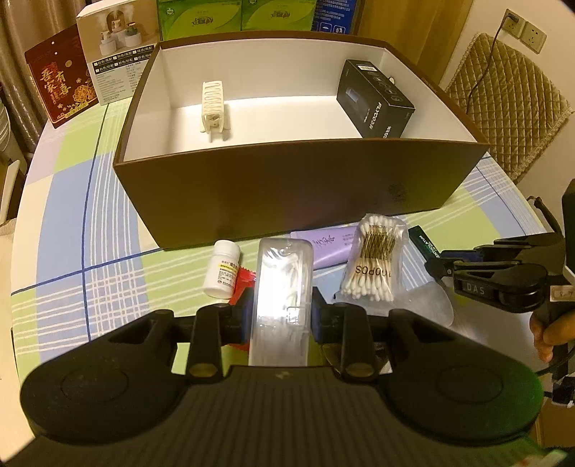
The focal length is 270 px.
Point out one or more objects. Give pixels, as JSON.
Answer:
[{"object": "clear plastic floss-pick case", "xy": [282, 287]}]

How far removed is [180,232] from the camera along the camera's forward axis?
0.226 m

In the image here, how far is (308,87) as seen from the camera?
1.263 feet

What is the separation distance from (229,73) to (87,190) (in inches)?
9.94

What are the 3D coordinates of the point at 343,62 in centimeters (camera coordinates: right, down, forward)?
(9.5, -25.7, 35.0)

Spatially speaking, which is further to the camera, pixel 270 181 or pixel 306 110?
pixel 306 110

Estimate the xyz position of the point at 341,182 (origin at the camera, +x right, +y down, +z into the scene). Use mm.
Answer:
(49, -38, 213)

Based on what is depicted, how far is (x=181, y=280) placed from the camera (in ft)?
0.768

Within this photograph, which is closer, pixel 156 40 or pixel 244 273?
pixel 244 273

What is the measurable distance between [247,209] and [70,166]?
0.296 meters

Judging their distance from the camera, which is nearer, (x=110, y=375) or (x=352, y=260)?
(x=110, y=375)

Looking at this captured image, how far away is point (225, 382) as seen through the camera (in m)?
0.055

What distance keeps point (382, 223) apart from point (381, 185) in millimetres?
35

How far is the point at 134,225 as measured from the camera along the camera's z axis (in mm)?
257

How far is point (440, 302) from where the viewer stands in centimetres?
21.2

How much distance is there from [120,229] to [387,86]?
0.374 meters

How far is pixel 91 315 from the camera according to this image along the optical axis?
201 mm

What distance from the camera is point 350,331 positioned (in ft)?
0.264
